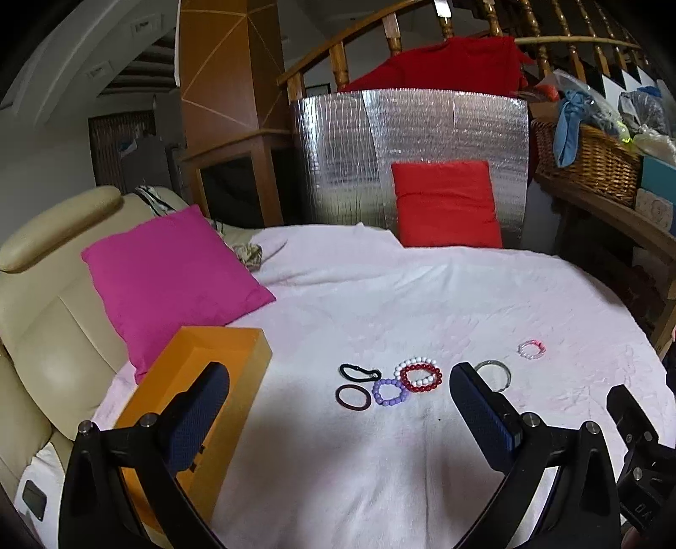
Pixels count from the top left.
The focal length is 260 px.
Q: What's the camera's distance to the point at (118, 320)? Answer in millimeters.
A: Its depth is about 392 millimeters.
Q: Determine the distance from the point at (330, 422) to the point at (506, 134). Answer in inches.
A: 45.2 inches
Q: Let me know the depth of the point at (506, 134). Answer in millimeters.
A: It's roughly 741 millimeters from the lens.
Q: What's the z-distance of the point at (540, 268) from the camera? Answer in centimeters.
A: Around 58.5 centimeters.
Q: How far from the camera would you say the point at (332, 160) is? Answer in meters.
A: The point at (332, 160) sits about 1.005 meters away.
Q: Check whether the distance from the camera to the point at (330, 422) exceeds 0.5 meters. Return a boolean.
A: false
